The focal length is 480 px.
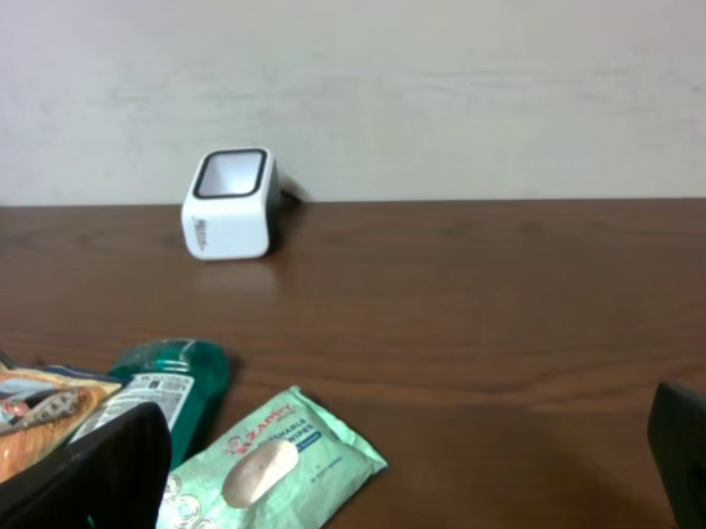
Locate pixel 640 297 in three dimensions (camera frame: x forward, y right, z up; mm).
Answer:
(382, 243, -28)

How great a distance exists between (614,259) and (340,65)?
35.8 centimetres

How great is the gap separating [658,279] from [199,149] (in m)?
0.543

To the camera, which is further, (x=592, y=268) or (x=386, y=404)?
(x=592, y=268)

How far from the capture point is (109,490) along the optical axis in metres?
0.081

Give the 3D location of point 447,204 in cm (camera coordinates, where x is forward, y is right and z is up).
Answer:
(57.6, 11.7, 7.3)

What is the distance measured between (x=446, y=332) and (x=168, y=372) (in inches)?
7.89

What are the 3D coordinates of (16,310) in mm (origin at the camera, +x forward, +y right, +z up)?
(471, -311, -43)

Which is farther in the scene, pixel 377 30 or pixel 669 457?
pixel 377 30

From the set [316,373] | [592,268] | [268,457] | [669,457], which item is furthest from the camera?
[592,268]

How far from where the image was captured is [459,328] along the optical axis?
1.236 feet

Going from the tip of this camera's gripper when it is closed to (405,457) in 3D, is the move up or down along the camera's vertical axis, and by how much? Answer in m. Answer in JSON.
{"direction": "down", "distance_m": 0.081}

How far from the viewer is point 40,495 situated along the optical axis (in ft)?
0.220

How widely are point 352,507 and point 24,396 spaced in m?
0.196

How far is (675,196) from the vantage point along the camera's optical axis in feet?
1.738

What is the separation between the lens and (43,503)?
0.068m

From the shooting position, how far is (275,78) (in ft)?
1.840

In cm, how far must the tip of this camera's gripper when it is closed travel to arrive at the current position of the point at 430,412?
22.7

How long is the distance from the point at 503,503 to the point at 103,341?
1.109 feet

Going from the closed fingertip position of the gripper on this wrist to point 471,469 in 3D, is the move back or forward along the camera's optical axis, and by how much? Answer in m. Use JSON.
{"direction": "forward", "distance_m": 0.175}

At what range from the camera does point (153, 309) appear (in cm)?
45.0

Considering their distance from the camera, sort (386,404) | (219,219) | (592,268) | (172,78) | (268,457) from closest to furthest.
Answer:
(268,457)
(386,404)
(592,268)
(219,219)
(172,78)

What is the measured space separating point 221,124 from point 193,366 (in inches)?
14.76

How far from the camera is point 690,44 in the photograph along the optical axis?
0.453m

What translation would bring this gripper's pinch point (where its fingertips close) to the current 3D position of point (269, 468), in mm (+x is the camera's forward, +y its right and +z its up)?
(157, -51, -71)

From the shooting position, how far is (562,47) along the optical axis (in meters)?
0.480

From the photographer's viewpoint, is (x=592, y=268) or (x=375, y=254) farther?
(x=375, y=254)
